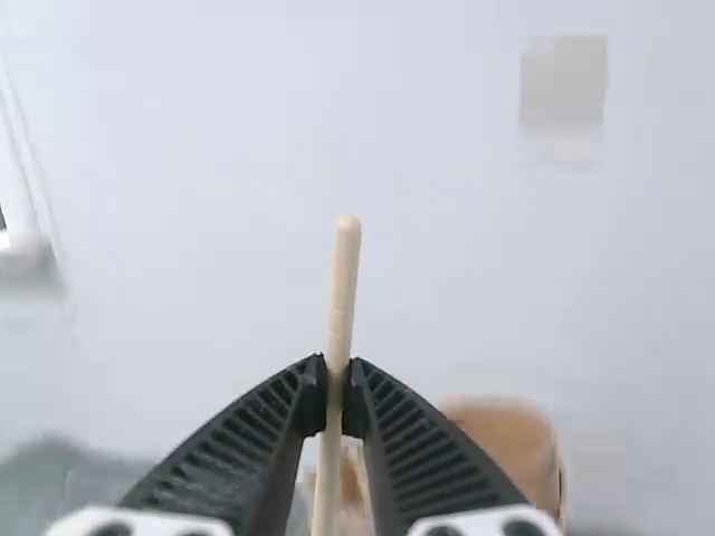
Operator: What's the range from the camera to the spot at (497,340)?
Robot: 479 mm.
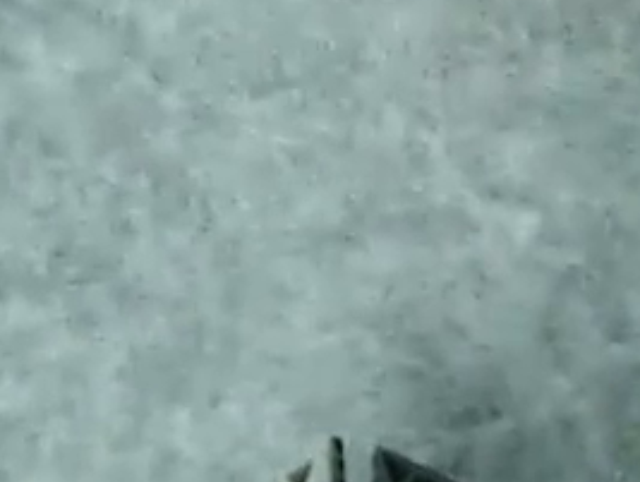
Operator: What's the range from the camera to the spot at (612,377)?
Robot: 155 mm.
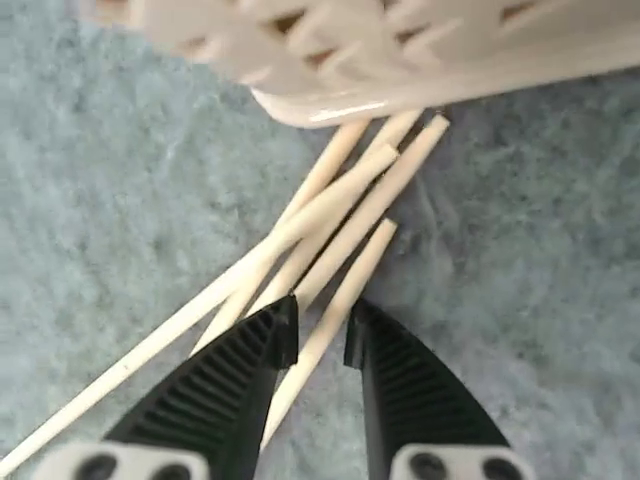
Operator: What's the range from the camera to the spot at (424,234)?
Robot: 112 mm.
